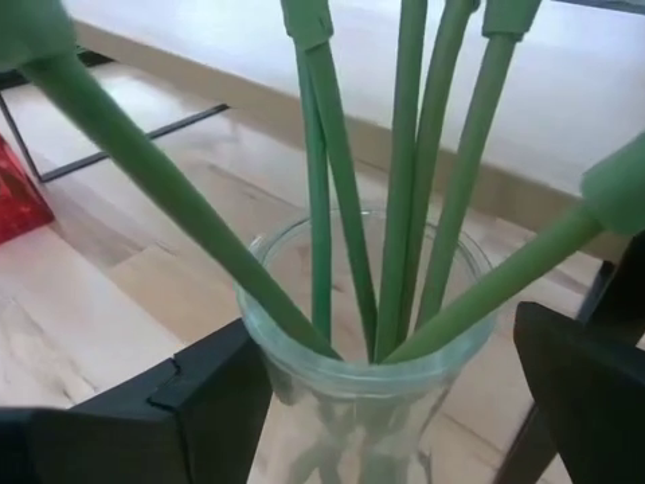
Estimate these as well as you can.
1. Which is closer to the camera if you compare point (x=204, y=258) and point (x=372, y=28)?
point (x=372, y=28)
2. checking depth order, point (x=208, y=280) or point (x=94, y=183) nearer the camera?
point (x=208, y=280)
3. What's the range from the camera to point (x=254, y=167)? In mm, please.
385
4. So how far away from us is point (x=555, y=210) in this picture? In mm, please.
91
